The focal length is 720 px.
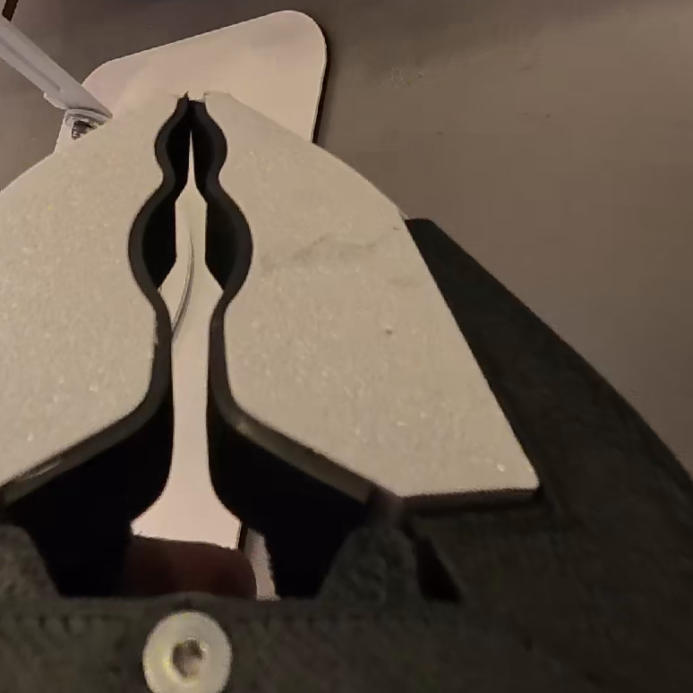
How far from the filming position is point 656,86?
0.613 feet

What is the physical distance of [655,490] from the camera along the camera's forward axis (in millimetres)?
76

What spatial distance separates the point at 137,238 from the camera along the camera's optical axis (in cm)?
8.8

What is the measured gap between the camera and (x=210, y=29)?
0.953 ft

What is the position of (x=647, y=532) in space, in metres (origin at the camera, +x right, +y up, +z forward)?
(0.024, -0.014, 0.073)

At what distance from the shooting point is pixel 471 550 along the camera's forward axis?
0.069 m

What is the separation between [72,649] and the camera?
0.054 meters

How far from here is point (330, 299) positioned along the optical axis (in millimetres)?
86

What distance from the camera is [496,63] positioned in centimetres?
21.2

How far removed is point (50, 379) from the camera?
0.072 meters
